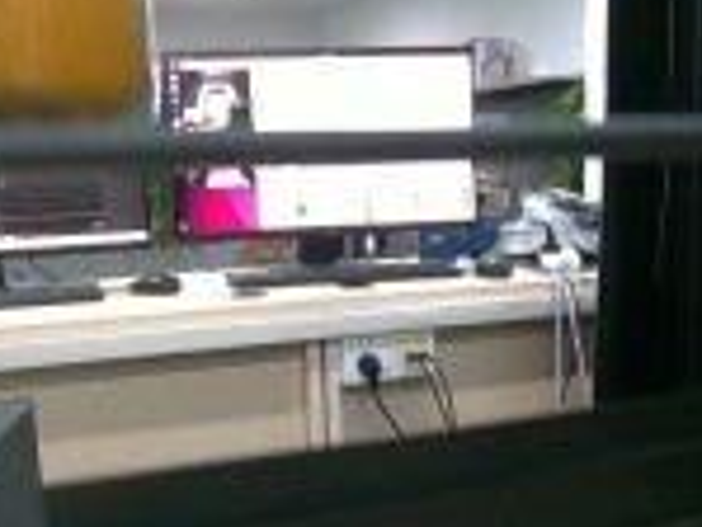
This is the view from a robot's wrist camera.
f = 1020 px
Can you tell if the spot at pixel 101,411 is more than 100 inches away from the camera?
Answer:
no
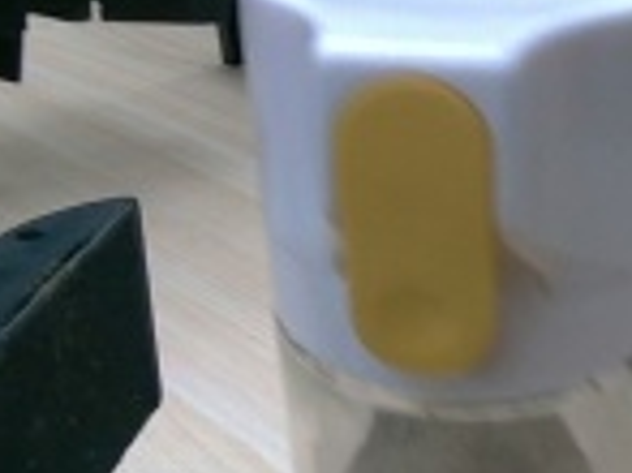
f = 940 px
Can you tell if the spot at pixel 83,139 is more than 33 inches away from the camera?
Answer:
no
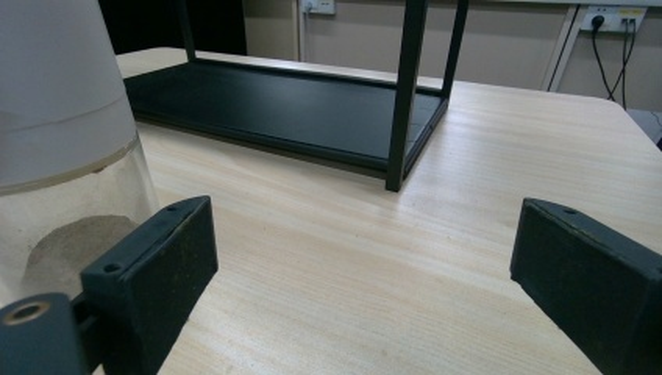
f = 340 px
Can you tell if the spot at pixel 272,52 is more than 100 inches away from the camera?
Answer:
no
